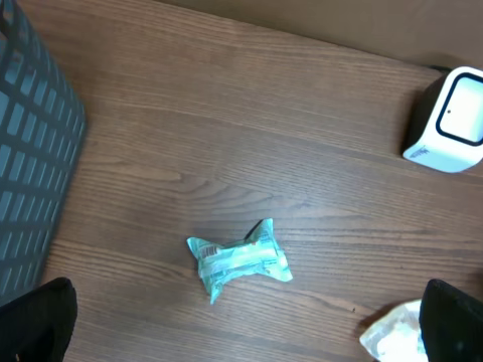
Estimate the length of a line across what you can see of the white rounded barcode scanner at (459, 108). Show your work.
Physical size ~ 14.0 cm
Edges: (433, 168), (477, 69)
Size in the image = sqrt((477 - 433)**2 + (168 - 69)**2) = 108 px
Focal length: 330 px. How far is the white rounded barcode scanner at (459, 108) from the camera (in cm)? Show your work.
Distance = focal length * physical size / size in the image = 330 * 14.0 / 108 = 42.8 cm
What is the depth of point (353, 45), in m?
0.51
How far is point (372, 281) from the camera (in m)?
0.46
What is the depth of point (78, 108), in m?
0.41
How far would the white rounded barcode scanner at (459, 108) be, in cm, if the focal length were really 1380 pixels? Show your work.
Distance = focal length * physical size / size in the image = 1380 * 14.0 / 108 = 178.9 cm
